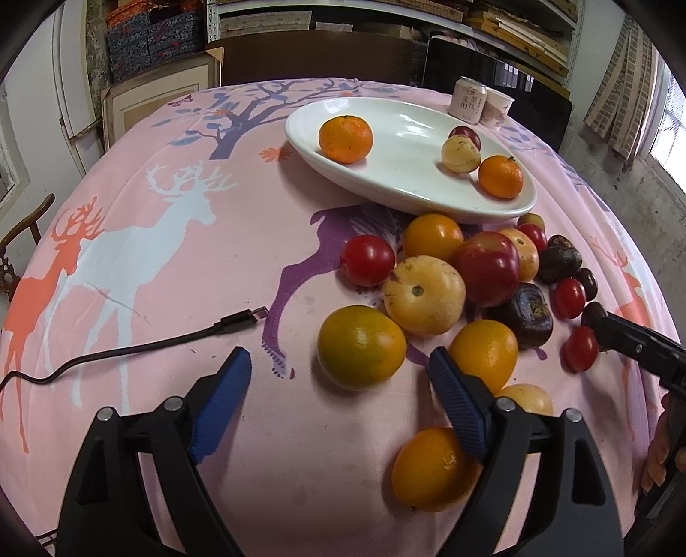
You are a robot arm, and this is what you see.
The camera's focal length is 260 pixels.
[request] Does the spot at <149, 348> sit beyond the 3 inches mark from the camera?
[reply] Yep.
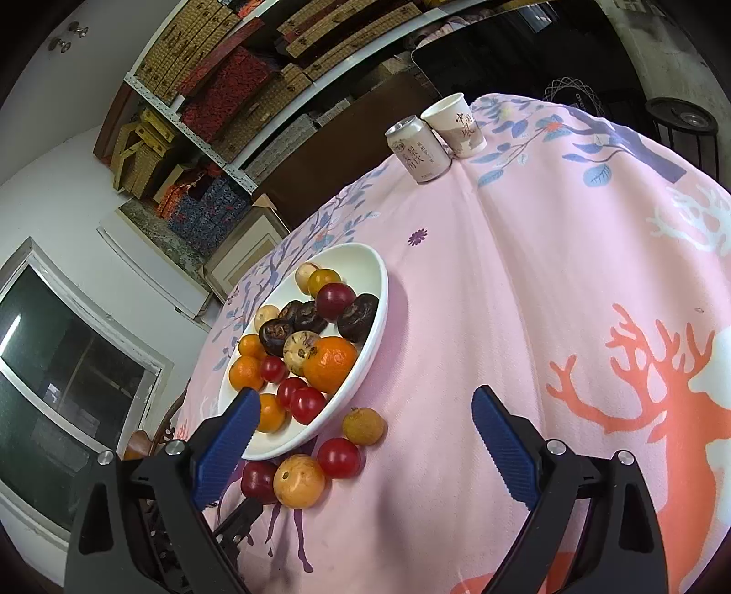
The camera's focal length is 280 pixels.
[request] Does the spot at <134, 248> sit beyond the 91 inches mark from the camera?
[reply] Nope.
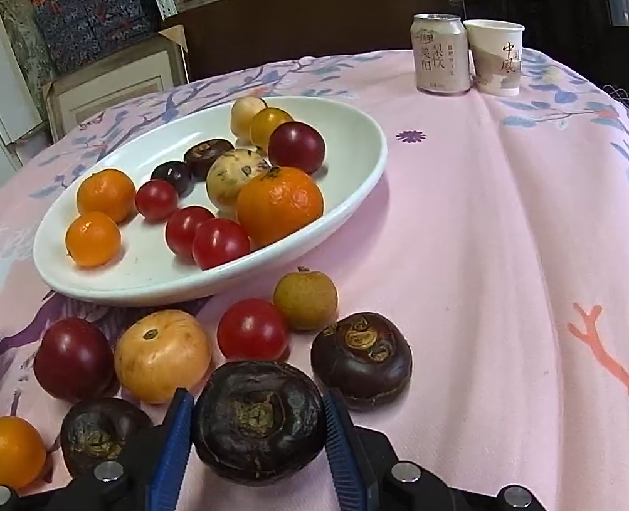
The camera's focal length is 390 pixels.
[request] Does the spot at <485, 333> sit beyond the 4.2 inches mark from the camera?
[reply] Yep.
